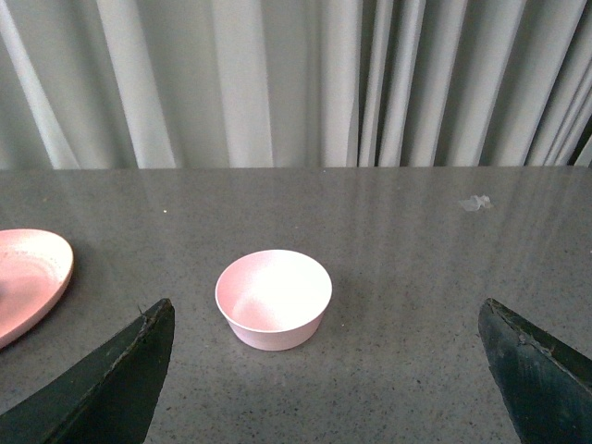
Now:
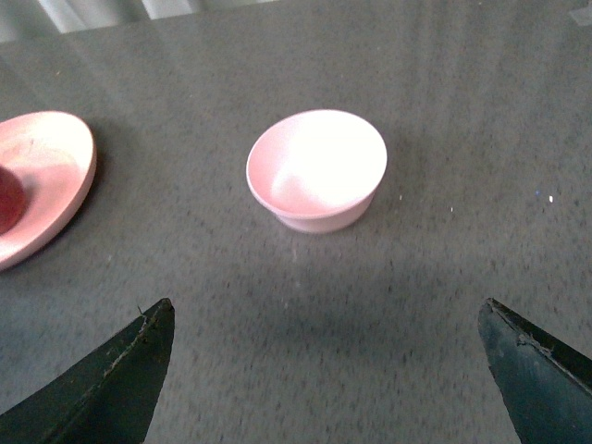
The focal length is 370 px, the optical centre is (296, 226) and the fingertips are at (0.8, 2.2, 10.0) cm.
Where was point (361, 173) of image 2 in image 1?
[311, 299]
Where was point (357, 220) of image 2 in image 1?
[306, 341]
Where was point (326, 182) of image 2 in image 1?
[282, 306]
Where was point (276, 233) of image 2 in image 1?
[234, 350]
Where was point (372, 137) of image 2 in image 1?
[320, 274]
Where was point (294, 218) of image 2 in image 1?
[253, 333]
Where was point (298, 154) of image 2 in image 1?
[259, 281]
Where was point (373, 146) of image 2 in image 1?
[320, 281]
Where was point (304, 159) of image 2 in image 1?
[265, 285]
